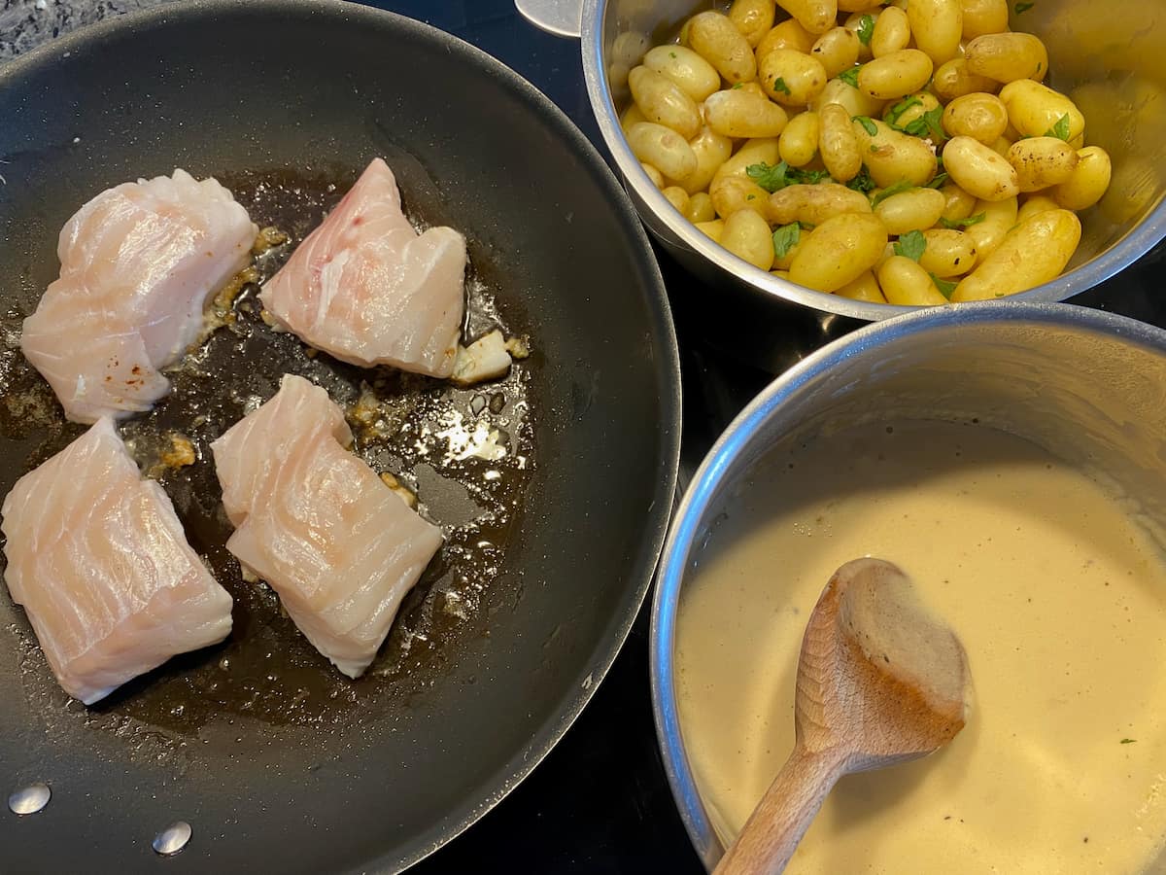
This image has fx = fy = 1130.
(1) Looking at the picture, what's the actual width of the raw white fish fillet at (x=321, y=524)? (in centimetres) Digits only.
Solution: 5.9
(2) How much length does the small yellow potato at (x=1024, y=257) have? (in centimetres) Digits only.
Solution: 5.0
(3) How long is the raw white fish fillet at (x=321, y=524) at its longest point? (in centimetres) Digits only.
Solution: 9.6
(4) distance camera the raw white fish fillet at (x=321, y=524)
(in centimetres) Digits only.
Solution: 40.6
